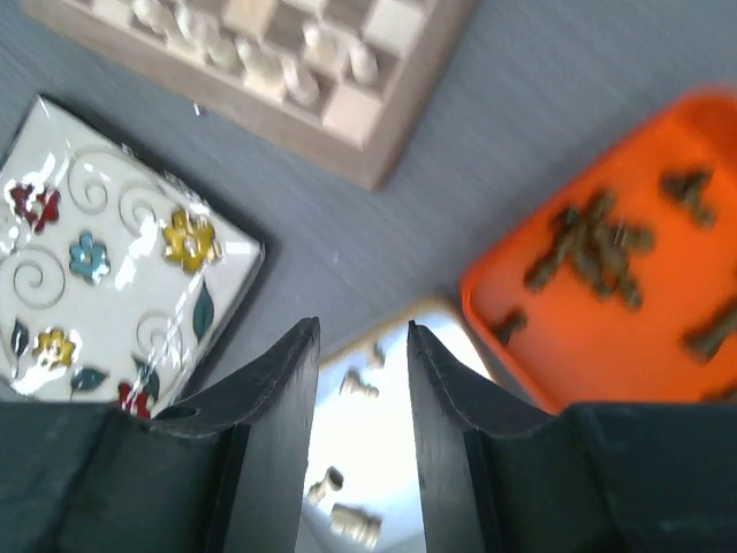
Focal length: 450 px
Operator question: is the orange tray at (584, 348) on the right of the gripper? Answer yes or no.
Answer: yes
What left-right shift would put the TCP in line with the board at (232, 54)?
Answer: 91 mm to the left
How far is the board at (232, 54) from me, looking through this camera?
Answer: around 299 mm
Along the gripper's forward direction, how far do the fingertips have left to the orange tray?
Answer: around 78 mm
